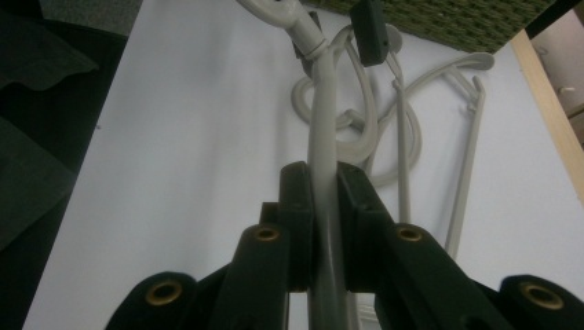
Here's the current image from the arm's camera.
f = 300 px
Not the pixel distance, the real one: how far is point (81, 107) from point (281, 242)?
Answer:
36.9 centimeters.
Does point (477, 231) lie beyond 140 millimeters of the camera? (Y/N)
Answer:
Y.
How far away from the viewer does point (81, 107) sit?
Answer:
33.8 centimeters.
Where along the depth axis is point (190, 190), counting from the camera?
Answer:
21.7 centimeters.
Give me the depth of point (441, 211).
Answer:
27.7 centimeters.
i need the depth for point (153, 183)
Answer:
21.1 centimeters.
